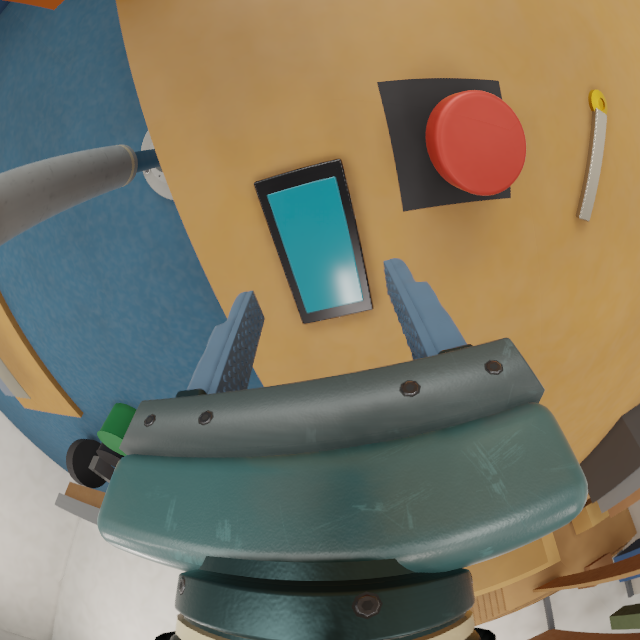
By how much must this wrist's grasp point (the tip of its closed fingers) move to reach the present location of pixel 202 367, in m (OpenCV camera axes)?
(-0.047, 0.035, -0.048)

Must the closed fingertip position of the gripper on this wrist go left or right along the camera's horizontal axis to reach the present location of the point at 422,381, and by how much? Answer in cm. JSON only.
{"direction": "right", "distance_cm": 2.2}

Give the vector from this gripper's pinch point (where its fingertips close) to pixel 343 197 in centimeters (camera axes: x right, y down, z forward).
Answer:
(1.8, -7.8, 5.0)

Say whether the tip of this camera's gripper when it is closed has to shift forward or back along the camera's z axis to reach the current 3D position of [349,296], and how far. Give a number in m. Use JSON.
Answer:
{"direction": "forward", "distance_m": 0.101}

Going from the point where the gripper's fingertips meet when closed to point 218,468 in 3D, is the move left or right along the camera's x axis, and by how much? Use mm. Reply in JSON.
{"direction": "left", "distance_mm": 22}

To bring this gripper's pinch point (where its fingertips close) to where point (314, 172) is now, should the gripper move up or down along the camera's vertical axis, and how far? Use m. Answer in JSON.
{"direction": "up", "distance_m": 0.094}

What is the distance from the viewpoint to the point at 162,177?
82.4 cm

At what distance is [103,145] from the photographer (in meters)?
0.791

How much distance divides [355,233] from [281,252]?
0.207 feet

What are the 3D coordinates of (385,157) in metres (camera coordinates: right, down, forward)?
(0.051, -0.126, 0.190)

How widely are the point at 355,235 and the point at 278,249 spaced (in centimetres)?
6.4

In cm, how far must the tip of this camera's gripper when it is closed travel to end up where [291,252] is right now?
9.0

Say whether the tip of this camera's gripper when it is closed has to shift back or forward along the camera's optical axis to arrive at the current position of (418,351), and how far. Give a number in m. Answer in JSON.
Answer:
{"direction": "back", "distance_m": 0.057}

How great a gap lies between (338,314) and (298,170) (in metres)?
0.135

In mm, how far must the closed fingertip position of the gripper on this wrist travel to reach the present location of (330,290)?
99

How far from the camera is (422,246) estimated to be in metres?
0.233

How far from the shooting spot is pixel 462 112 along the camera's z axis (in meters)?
0.127

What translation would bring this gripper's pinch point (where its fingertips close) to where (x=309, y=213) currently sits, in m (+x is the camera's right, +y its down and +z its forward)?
(-0.009, -0.067, 0.057)

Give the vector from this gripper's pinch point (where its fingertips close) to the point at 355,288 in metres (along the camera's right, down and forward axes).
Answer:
(0.031, -0.012, 0.097)

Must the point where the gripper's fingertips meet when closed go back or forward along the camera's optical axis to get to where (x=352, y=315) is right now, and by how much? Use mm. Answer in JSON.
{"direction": "forward", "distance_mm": 124}
